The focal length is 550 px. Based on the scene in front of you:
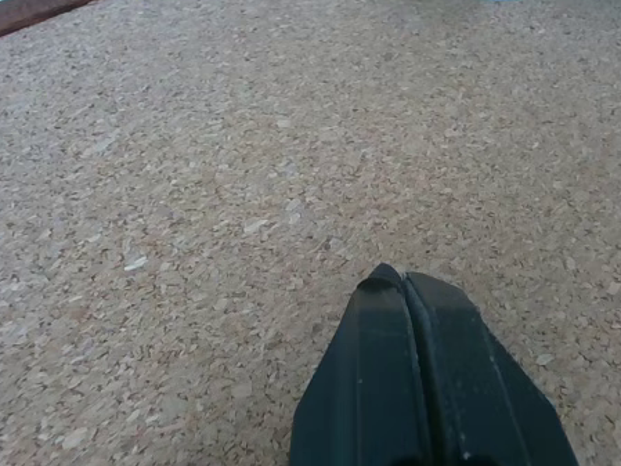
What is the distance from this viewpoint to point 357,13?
0.180m

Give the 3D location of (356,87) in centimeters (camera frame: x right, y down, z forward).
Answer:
(1.3, -4.0, 15.2)

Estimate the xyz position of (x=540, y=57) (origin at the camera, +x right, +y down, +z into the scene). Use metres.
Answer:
(0.069, -0.053, 0.160)

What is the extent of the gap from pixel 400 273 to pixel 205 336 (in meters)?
0.040

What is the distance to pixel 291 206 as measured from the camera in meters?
0.123

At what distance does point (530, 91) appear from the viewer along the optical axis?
0.487 feet

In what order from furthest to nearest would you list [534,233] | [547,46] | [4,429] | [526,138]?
1. [547,46]
2. [526,138]
3. [534,233]
4. [4,429]

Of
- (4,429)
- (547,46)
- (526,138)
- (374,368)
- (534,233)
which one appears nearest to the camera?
(374,368)

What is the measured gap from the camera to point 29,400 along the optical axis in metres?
0.096

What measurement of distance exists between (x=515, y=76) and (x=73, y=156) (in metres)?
0.120

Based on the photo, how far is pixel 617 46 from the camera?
0.163 m

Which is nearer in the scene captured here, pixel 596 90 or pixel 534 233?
pixel 534 233

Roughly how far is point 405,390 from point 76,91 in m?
0.131

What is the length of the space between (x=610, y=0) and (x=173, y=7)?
150 mm

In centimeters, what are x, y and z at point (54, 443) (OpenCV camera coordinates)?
(-4.1, 3.4, 9.1)

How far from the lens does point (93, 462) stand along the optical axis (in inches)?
3.47

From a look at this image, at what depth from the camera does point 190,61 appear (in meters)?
0.164

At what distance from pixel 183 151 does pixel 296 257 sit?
45mm

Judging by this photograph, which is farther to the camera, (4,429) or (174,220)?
(174,220)

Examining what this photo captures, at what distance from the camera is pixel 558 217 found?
4.62 inches

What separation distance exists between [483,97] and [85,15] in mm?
131

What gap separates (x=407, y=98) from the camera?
148 millimetres
